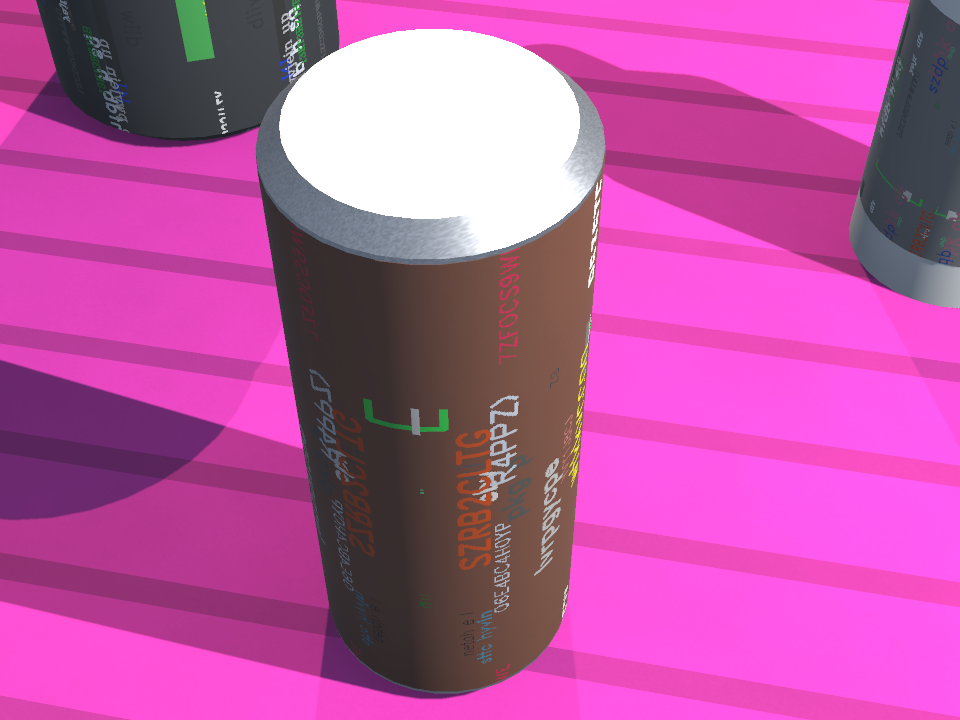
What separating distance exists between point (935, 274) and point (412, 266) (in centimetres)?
20.9

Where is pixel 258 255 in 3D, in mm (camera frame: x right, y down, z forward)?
(-61, -29, 376)

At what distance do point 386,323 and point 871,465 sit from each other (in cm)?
17.0

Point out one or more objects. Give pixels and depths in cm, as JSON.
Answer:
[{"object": "can", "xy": [438, 340], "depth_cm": 20.1}]

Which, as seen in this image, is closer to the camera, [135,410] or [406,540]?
[406,540]

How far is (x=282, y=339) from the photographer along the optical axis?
35.5 centimetres

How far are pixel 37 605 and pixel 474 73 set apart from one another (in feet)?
0.547

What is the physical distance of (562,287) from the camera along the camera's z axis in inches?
8.09

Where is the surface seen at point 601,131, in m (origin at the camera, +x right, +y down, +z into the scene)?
(0.018, -0.035, 0.206)

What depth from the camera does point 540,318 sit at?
20.6 cm

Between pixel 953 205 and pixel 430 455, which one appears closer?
pixel 430 455

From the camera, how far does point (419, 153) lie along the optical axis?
198mm

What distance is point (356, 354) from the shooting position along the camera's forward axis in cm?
20.7

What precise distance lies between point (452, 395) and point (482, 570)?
0.051 m

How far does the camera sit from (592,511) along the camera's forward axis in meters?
0.318

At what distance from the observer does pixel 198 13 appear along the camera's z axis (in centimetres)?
37.0

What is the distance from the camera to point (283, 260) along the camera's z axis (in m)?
0.206

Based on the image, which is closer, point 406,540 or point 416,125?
point 416,125
